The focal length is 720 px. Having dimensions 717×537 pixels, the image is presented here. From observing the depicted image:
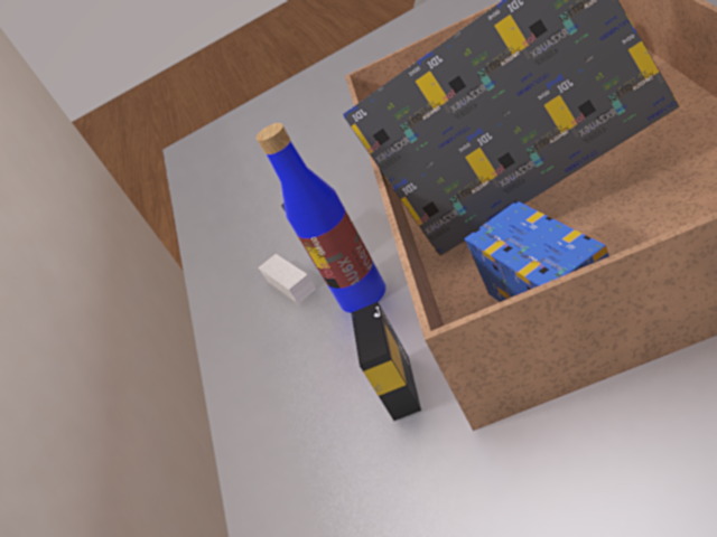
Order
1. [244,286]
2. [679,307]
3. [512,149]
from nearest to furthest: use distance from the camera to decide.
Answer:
[679,307]
[512,149]
[244,286]

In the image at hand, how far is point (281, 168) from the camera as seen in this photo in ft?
2.39

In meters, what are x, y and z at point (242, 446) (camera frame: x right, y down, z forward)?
(-0.119, 0.183, 0.741)

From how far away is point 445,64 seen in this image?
2.426 feet

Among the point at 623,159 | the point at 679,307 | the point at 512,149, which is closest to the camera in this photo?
the point at 679,307

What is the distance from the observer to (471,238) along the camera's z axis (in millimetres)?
704

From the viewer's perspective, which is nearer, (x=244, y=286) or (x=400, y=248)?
(x=400, y=248)

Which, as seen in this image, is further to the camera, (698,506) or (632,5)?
(632,5)

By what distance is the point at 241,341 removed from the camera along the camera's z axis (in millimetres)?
880

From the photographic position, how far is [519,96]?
0.74 metres

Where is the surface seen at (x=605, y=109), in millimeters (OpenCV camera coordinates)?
(251, -162, 735)

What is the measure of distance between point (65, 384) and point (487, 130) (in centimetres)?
53.9

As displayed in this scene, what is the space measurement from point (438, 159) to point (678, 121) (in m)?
0.30

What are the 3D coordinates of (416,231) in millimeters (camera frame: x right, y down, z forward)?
(71, -46, 896)

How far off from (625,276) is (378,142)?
316mm

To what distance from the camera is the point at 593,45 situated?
719mm

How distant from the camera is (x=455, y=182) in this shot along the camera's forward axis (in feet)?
2.54

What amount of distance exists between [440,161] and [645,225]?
21.8 cm

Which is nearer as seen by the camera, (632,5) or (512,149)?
(512,149)

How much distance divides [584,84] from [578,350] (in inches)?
11.49

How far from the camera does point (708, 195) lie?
2.388 ft

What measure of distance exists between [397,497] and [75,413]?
15.21 inches

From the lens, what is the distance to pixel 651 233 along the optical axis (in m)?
0.72
